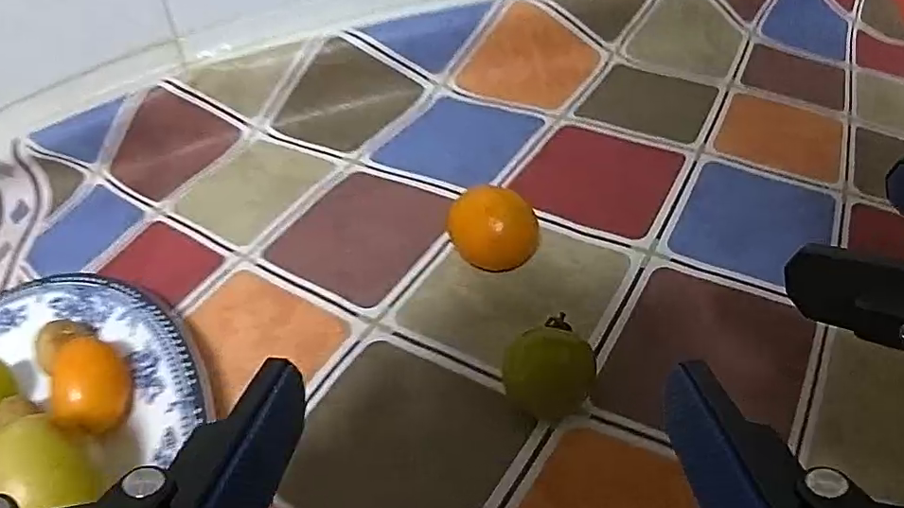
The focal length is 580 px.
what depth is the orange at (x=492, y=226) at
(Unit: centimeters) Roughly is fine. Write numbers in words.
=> Twenty-one centimetres.
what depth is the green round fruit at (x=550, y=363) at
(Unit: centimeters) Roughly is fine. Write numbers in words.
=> Seventeen centimetres.
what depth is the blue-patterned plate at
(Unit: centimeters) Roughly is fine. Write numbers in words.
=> Seventeen centimetres.
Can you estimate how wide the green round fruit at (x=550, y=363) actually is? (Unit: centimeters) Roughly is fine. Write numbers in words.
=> Three centimetres.
